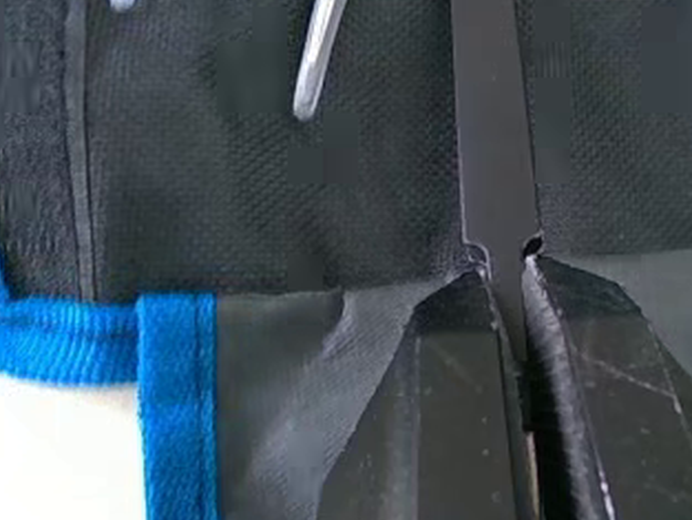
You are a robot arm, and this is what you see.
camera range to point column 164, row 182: 0.133 m
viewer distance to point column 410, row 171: 0.134 m
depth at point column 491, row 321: 0.080 m
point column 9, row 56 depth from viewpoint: 0.136 m
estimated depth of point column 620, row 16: 0.139 m
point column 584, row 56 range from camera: 0.137 m
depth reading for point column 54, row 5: 0.137 m
